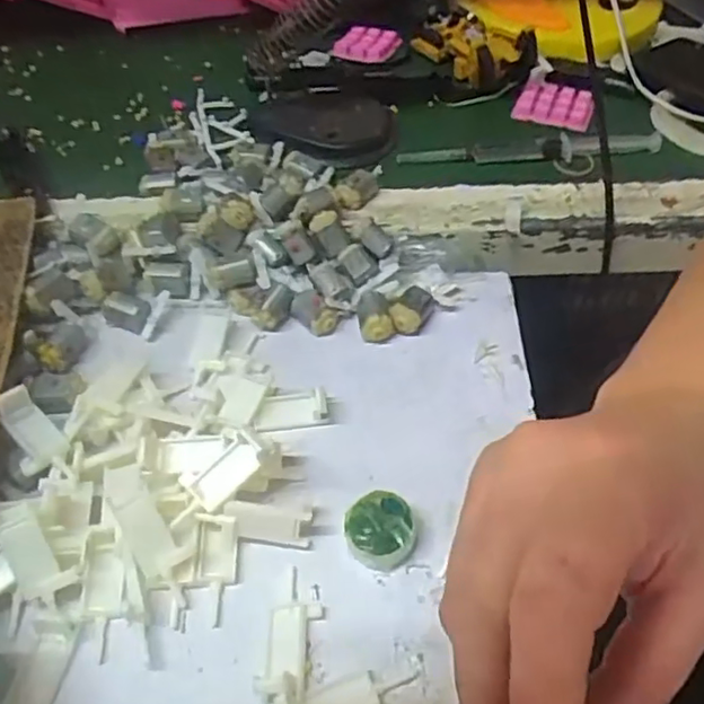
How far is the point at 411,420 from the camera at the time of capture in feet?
1.230

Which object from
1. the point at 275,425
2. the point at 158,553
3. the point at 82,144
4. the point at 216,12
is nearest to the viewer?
the point at 158,553

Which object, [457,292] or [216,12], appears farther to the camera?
[216,12]

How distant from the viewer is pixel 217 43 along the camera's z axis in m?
0.636

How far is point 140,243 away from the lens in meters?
0.427

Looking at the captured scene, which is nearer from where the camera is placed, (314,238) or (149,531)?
(149,531)

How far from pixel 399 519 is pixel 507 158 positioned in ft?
1.002

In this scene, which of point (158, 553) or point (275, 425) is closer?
point (158, 553)

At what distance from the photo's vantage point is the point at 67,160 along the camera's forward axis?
0.527m

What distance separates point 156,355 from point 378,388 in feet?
0.439

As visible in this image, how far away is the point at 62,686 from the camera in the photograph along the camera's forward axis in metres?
0.293

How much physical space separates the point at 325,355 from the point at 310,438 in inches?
2.27

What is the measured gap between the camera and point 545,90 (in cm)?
55.4

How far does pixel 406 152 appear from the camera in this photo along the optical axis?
1.646ft

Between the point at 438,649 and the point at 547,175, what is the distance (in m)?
0.358

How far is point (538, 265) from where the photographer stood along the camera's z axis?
0.474m

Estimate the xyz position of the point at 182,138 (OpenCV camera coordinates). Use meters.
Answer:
(-0.128, -0.161, 0.516)

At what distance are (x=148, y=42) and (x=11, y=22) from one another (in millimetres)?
131

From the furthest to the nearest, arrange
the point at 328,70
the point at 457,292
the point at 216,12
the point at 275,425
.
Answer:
the point at 216,12, the point at 328,70, the point at 457,292, the point at 275,425

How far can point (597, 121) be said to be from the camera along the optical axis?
54.2 cm

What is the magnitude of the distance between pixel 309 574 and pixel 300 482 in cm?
4.9

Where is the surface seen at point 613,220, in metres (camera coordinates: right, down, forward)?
(0.173, -0.087, 0.452)

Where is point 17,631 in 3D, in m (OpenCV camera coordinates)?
(-0.150, 0.125, 0.307)
